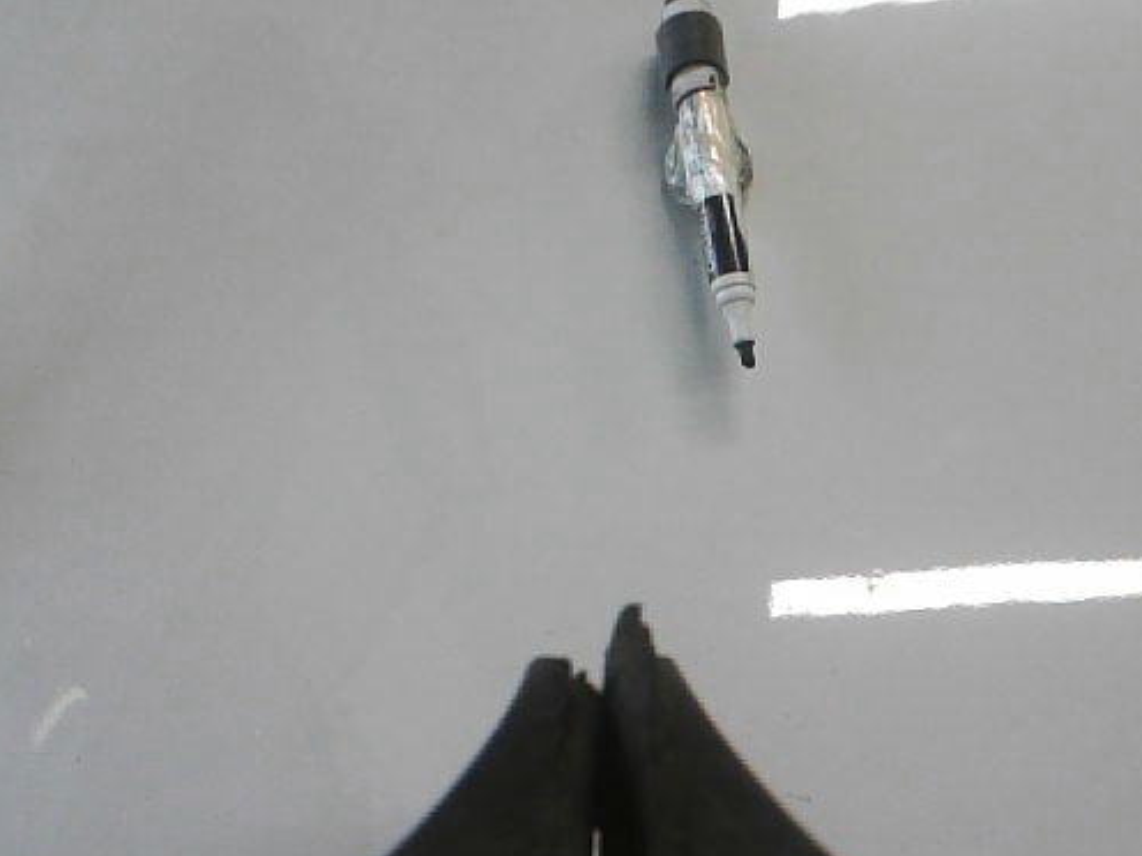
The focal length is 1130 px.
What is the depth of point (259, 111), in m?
0.421
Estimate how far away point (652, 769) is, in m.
0.095
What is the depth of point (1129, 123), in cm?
39.1
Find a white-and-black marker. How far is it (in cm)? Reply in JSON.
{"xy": [710, 169], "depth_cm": 37.4}
